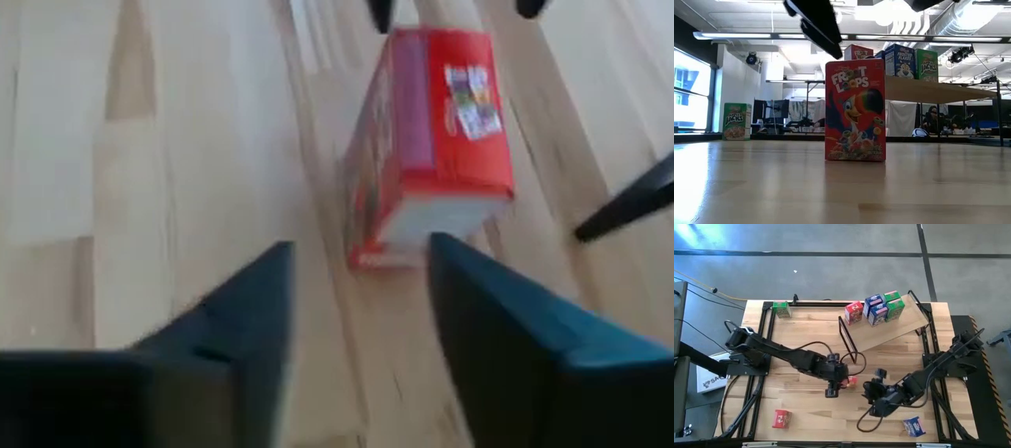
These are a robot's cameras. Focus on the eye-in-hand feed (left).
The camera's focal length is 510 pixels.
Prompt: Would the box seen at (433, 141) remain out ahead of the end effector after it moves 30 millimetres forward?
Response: Yes.

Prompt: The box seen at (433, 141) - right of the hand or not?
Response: Yes.

